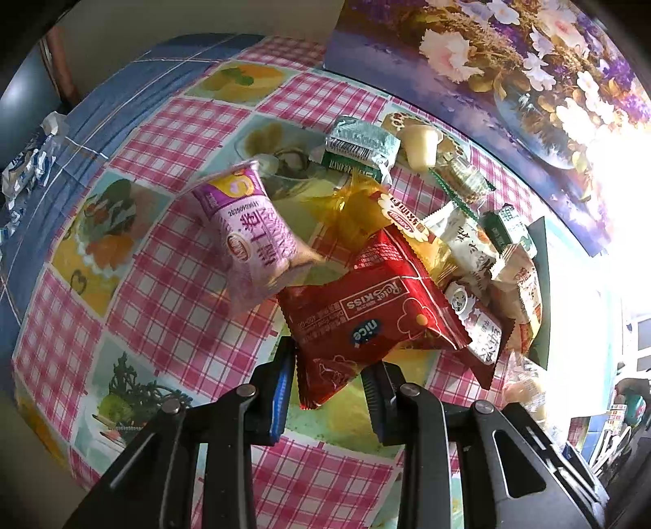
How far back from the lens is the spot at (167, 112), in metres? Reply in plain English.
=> The estimated depth of the spot at (167, 112) from the camera is 0.20 m.
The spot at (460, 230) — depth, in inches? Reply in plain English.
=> The z-distance from the camera to the spot at (460, 230) is 7 in.
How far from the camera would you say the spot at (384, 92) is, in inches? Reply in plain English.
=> Looking through the camera, the spot at (384, 92) is about 10 in away.
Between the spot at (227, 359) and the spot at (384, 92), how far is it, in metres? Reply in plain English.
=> The distance from the spot at (384, 92) to the spot at (227, 359) is 0.36 m.
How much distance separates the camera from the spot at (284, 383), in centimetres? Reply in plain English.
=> Seen from the camera, the spot at (284, 383) lies at a depth of 9 cm.
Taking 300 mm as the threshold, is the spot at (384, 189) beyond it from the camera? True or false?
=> false
